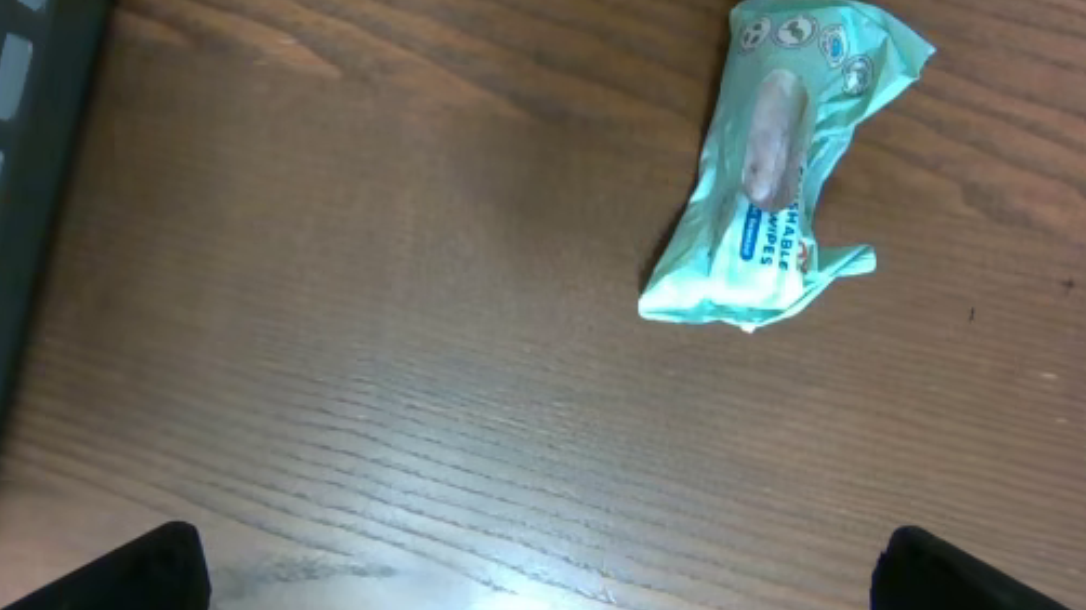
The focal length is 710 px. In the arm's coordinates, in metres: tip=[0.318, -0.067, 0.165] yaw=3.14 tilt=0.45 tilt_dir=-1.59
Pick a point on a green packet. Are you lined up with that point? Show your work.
Green packet: pixel (825, 57)
Going straight down, the gripper lands at: (528, 401)
Gap right in the picture ~ 0.094 m
Gap up in the picture ~ 0.117 m
Picture right, in the arm's axes = (cos(yaw), sin(yaw)) = (cos(3.14), sin(3.14)) = (-1.000, 0.002)
Picture up, in the arm's axes = (-sin(yaw), cos(yaw)) = (-0.002, -1.000)
Move = gap right * picture right + gap up * picture up = 0.094 * (-1.000, 0.002) + 0.117 * (-0.002, -1.000) = (-0.094, -0.117) m
New position = tip + move = (0.318, -0.067) + (-0.094, -0.117) = (0.224, -0.184) m
Distance to move = sqrt((-0.094)**2 + (-0.117)**2) = 0.150 m
Lined up (within 0.02 m)? 0.150 >= 0.02, so no
